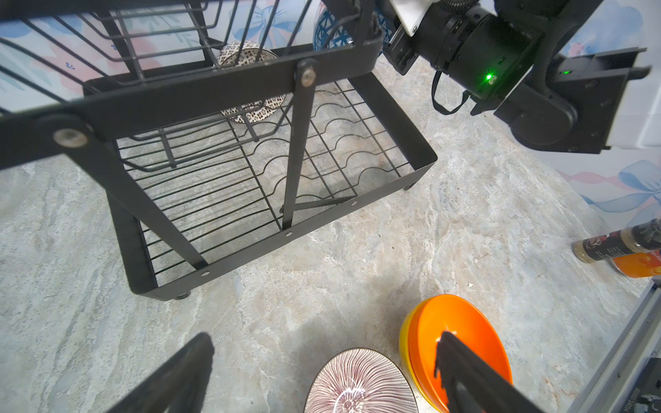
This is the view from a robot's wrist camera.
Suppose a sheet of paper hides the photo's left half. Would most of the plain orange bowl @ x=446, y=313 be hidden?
no
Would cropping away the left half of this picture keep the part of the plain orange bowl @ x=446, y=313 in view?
yes
